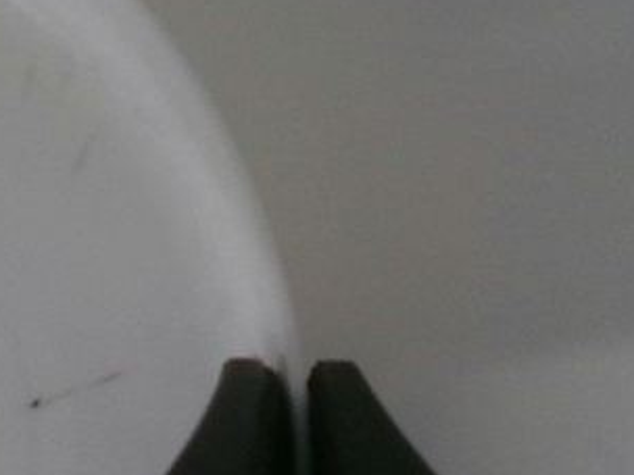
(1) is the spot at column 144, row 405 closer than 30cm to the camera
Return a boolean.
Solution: true
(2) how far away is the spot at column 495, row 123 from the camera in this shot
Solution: 15.0cm
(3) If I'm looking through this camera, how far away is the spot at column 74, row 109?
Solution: 14.6cm
